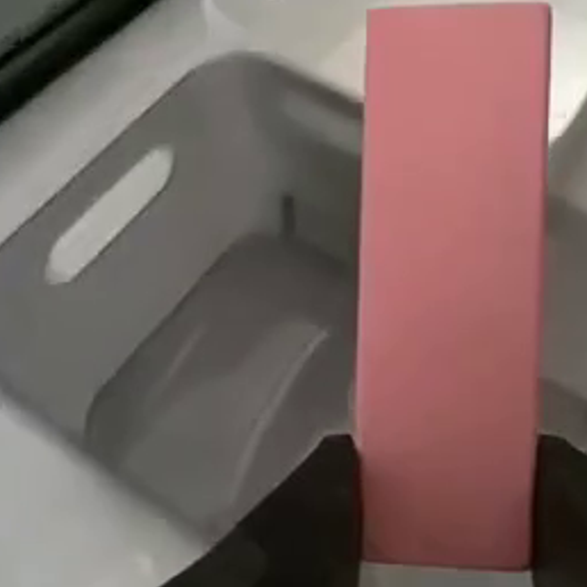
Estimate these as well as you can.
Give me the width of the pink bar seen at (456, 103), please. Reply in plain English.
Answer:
Best guess: 2.4 centimetres.
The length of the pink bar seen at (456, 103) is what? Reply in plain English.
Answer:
7.5 centimetres, roughly.
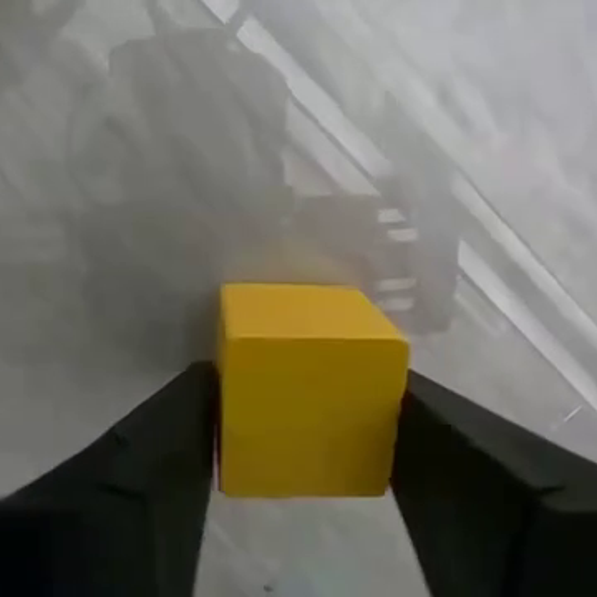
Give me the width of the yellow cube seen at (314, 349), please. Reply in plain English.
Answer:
Best guess: 3.0 centimetres.
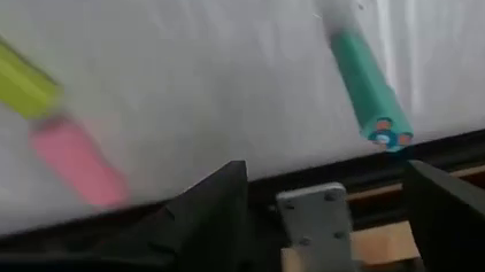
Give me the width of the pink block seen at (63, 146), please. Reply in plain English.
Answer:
Best guess: 3.0 centimetres.
